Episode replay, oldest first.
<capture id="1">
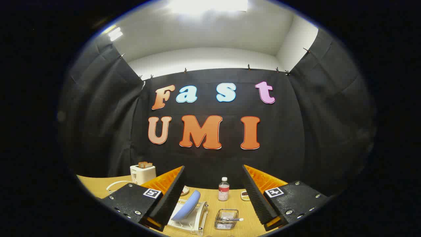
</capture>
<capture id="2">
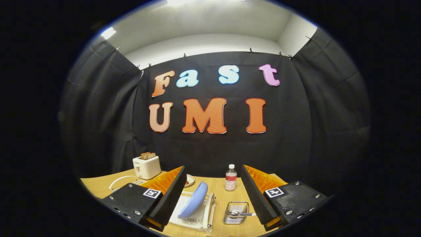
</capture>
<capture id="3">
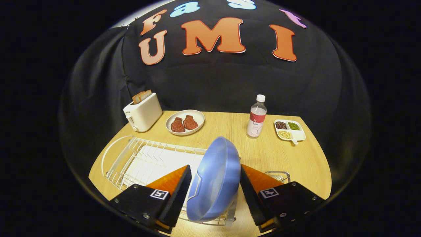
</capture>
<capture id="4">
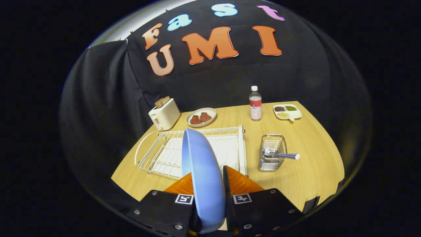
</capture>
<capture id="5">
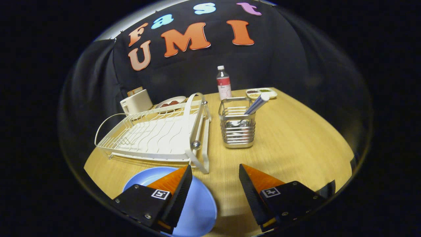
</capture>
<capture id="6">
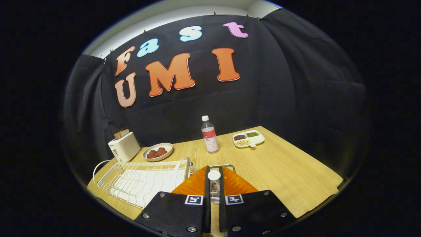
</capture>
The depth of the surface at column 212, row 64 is 23.9 in.
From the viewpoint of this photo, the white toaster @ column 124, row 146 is 17.4 in away.
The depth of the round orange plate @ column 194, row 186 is 3.5 in.
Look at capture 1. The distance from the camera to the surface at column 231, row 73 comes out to 39.3 in.
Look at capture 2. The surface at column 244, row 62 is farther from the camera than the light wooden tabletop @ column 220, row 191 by 13.6 in.
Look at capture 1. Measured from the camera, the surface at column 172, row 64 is 54.6 in away.
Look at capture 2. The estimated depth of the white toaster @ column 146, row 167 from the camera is 20.1 in.
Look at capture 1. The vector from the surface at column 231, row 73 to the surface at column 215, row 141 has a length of 30.8 in.
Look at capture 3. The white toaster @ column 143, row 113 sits 17.1 in from the camera.
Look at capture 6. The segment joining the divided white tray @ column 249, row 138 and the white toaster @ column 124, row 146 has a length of 27.0 in.
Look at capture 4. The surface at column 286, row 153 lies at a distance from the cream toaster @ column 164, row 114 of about 24.0 in.
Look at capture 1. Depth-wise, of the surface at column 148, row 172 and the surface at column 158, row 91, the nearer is the surface at column 148, row 172.
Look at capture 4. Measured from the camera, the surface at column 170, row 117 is 24.8 in away.
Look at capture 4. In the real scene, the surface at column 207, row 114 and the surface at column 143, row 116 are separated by 28.1 in, point to point.
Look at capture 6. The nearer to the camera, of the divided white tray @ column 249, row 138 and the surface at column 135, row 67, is the divided white tray @ column 249, row 138.
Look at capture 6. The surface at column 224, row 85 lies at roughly 25.6 in from the camera.
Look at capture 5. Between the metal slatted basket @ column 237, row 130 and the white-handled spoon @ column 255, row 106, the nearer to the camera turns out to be the white-handled spoon.
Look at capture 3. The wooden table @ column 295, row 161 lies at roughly 11.0 in from the camera.
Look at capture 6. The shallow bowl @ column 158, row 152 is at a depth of 20.7 in.
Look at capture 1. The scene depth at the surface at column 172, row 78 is 43.4 in.
